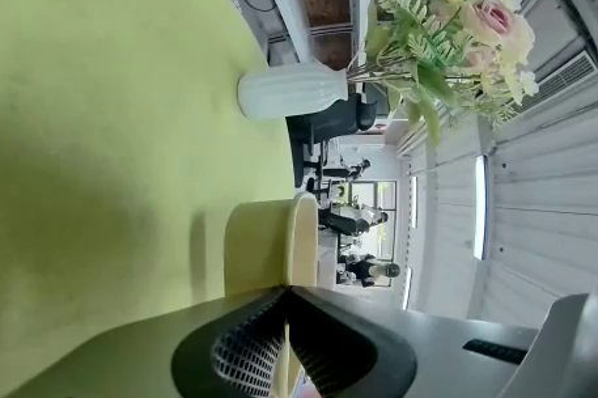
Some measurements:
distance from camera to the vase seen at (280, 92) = 8.5 inches
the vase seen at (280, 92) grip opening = 2.3 inches
